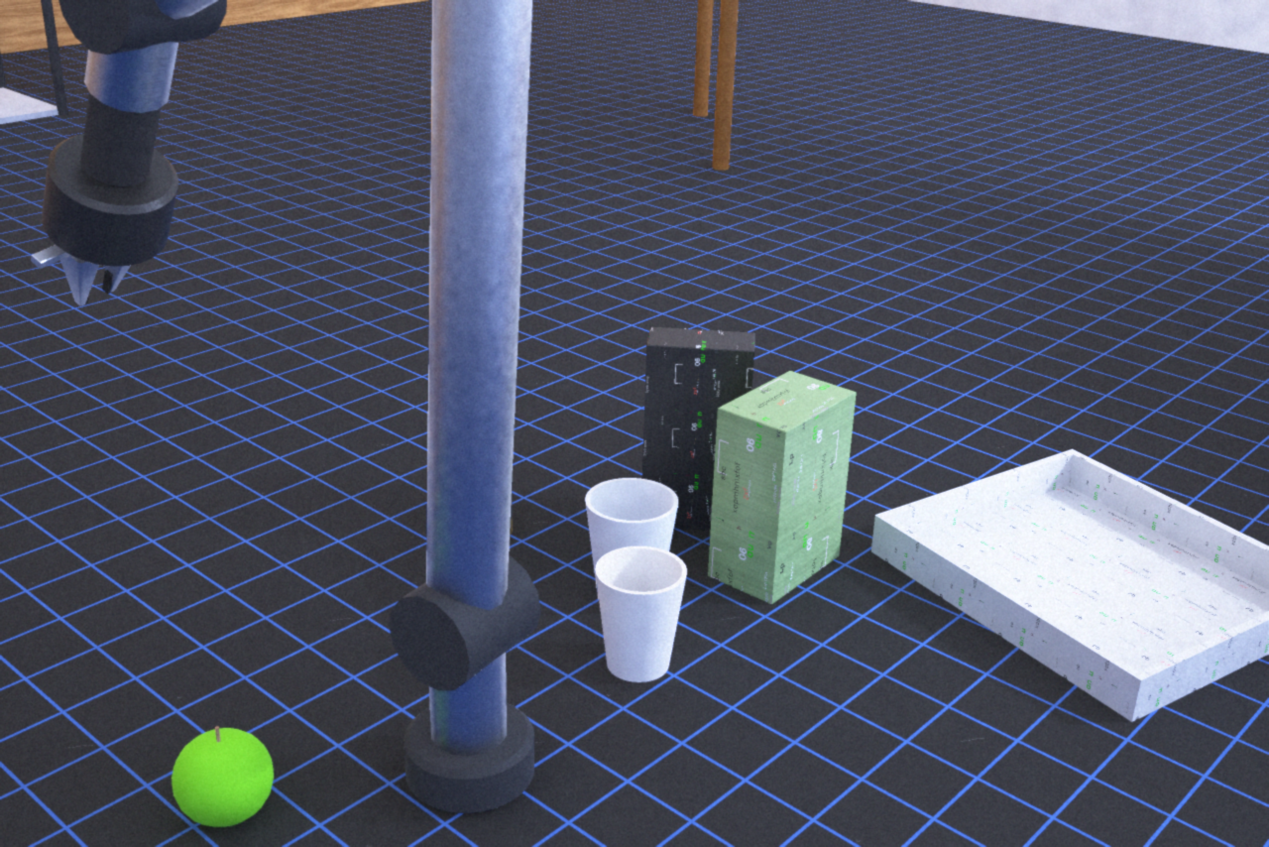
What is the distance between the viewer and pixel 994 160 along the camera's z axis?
2416mm

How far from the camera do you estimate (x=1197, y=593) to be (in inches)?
45.17

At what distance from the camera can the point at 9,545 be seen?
116.9cm

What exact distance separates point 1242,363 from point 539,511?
0.88 metres

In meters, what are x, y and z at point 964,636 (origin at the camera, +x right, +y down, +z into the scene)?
(0.257, 0.166, 1.087)

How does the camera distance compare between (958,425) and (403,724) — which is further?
(958,425)

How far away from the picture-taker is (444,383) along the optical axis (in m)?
0.77

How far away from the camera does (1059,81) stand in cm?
304.3

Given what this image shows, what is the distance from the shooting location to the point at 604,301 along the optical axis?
1.74m

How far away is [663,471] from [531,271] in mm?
690

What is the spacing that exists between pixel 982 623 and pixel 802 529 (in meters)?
0.16

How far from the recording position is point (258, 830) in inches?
34.26

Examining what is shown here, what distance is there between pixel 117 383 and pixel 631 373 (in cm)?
54.7

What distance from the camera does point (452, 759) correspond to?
883 millimetres

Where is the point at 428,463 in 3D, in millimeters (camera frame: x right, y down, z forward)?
(-120, 23, 812)

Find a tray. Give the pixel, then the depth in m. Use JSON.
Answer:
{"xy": [1092, 577], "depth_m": 1.165}

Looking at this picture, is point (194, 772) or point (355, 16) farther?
point (355, 16)

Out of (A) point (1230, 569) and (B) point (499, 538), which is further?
(A) point (1230, 569)
